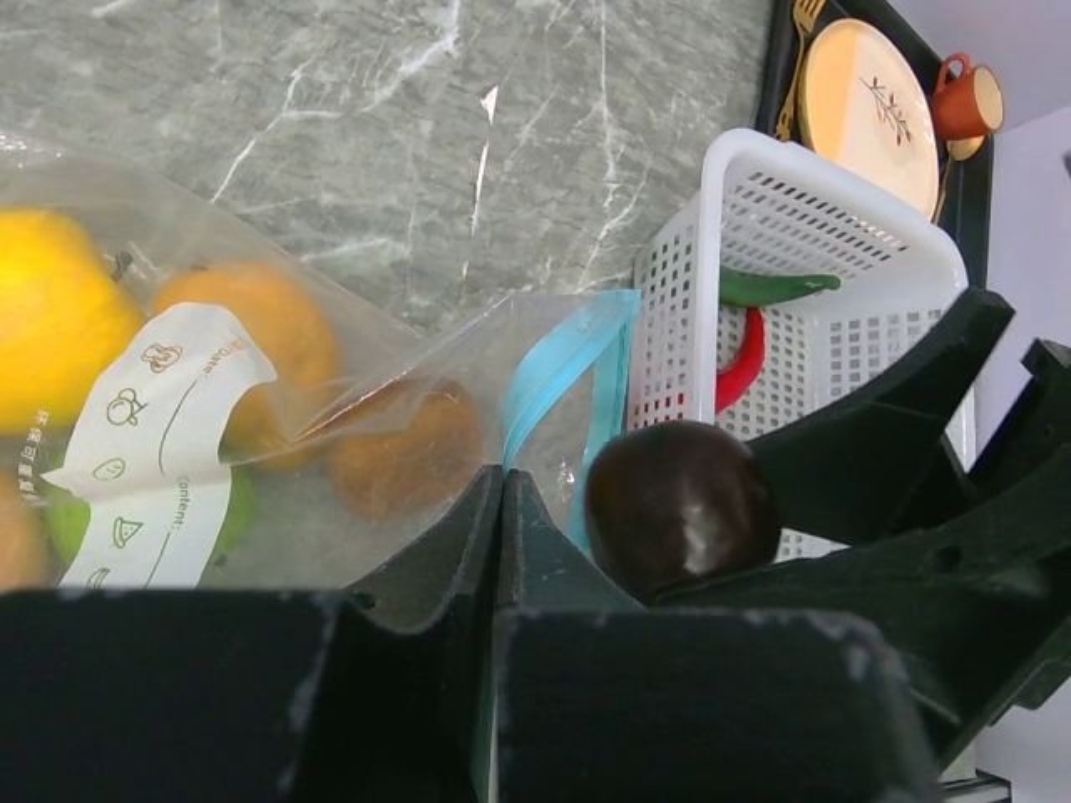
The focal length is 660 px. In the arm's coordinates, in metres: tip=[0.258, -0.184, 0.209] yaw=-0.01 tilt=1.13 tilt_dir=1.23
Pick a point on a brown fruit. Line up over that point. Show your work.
Brown fruit: at (389, 475)
Going straight down, the gripper lands at: (296, 488)
Gap right in the picture: about 0.035 m
Gap up in the picture: about 0.006 m
Picture right, in the arm's axes = (cos(yaw), sin(yaw)) = (cos(-0.01), sin(-0.01)) = (1.000, -0.010)
Picture up, in the arm's axes = (-sin(yaw), cos(yaw)) = (0.010, 1.000)
Move = gap right * picture right + gap up * picture up = 0.035 * (1.000, -0.010) + 0.006 * (0.010, 1.000) = (0.035, 0.006) m
Target = tip + move = (0.258, -0.184) + (0.035, 0.006) = (0.293, -0.178) m
Length of the move = sqrt(0.035^2 + 0.006^2) = 0.036 m
Lined up to begin with (within 0.02 m)? 0.036 >= 0.02, so no
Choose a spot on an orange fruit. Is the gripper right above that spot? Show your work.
Orange fruit: at (27, 569)
Going straight down, the gripper lands at: (296, 488)
Gap right in the picture: about -0.096 m
Gap up in the picture: about -0.030 m
Picture right, in the arm's axes = (cos(yaw), sin(yaw)) = (cos(-0.01), sin(-0.01)) = (1.000, -0.010)
Picture up, in the arm's axes = (-sin(yaw), cos(yaw)) = (0.010, 1.000)
Move = gap right * picture right + gap up * picture up = -0.096 * (1.000, -0.010) + (-0.030) * (0.010, 1.000) = (-0.096, -0.029) m
Target = tip + move = (0.258, -0.184) + (-0.096, -0.029) = (0.162, -0.213) m
Length of the move = sqrt((-0.096)^2 + (-0.029)^2) = 0.100 m
Lined up (within 0.02 m)? 0.100 >= 0.02, so no
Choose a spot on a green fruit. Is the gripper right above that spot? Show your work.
Green fruit: at (64, 514)
Going straight down, the gripper lands at: (296, 488)
Gap right in the picture: about -0.087 m
Gap up in the picture: about -0.011 m
Picture right, in the arm's axes = (cos(yaw), sin(yaw)) = (cos(-0.01), sin(-0.01)) = (1.000, -0.010)
Picture up, in the arm's axes = (-sin(yaw), cos(yaw)) = (0.010, 1.000)
Move = gap right * picture right + gap up * picture up = -0.087 * (1.000, -0.010) + (-0.011) * (0.010, 1.000) = (-0.087, -0.010) m
Target = tip + move = (0.258, -0.184) + (-0.087, -0.010) = (0.171, -0.194) m
Length of the move = sqrt((-0.087)^2 + (-0.010)^2) = 0.088 m
Lined up (within 0.02 m)? 0.088 >= 0.02, so no
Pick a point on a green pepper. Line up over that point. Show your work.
Green pepper: at (738, 288)
Going straight down, the gripper lands at: (296, 488)
Gap right in the picture: about 0.277 m
Gap up in the picture: about 0.140 m
Picture right, in the arm's axes = (cos(yaw), sin(yaw)) = (cos(-0.01), sin(-0.01)) = (1.000, -0.010)
Picture up, in the arm's axes = (-sin(yaw), cos(yaw)) = (0.010, 1.000)
Move = gap right * picture right + gap up * picture up = 0.277 * (1.000, -0.010) + 0.140 * (0.010, 1.000) = (0.278, 0.137) m
Target = tip + move = (0.258, -0.184) + (0.278, 0.137) = (0.536, -0.047) m
Length of the move = sqrt(0.278^2 + 0.137^2) = 0.310 m
Lined up to begin with (within 0.02 m)? 0.310 >= 0.02, so no
